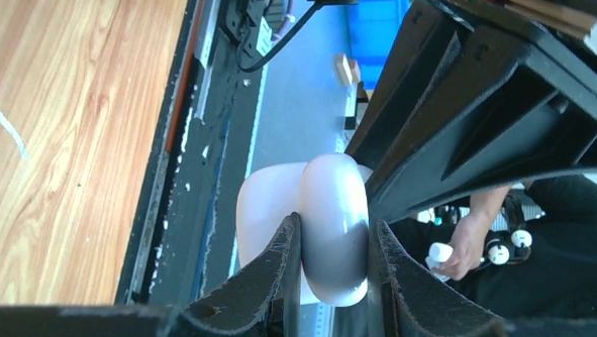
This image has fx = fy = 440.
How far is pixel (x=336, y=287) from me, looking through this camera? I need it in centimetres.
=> 13.8 cm
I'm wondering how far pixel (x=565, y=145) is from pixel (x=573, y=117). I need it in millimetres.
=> 11 mm
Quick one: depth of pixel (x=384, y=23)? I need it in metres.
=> 0.895 m
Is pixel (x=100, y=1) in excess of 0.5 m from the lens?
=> No
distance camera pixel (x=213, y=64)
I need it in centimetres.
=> 44.8 cm
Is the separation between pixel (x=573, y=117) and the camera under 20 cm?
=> Yes
